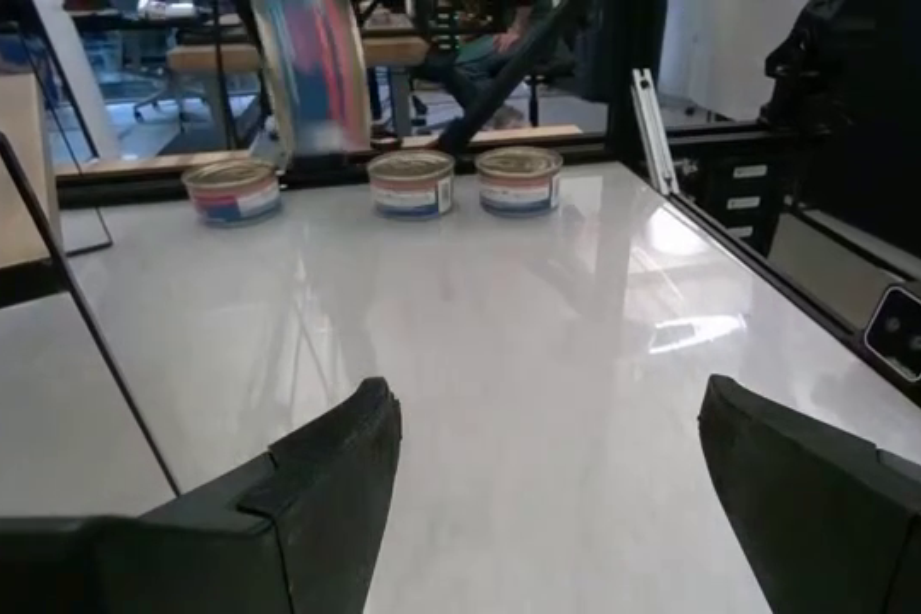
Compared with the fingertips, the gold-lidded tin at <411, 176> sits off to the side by 4 inches to the left.
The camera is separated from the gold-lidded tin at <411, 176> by 20 inches.
